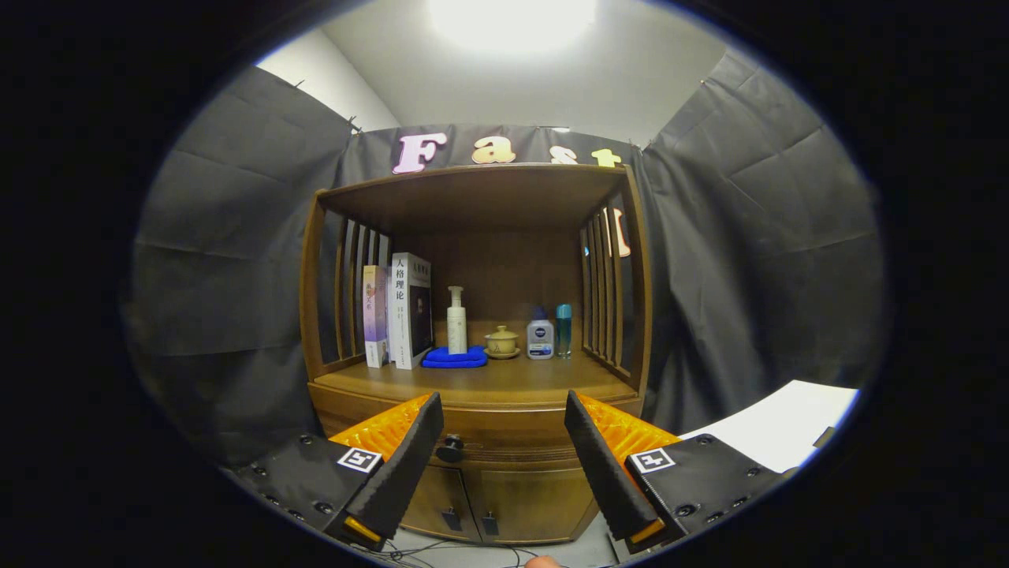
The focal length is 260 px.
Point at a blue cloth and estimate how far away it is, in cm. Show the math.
Pixel: (439, 356)
Endpoints: (426, 355), (483, 353)
Span in the image = √((483 - 426)² + (355 - 353)²) = 57 px
Physical span ≈ 12.2 cm
Depth = focal length × physical span / span in the image = 260 × 12.2 / 57 = 55.6 cm
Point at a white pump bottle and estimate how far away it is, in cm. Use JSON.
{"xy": [457, 312], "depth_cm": 57.2}
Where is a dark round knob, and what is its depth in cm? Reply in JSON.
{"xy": [450, 452], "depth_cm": 27.4}
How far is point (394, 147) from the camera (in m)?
1.143
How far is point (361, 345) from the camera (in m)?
0.502
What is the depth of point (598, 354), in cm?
52.9
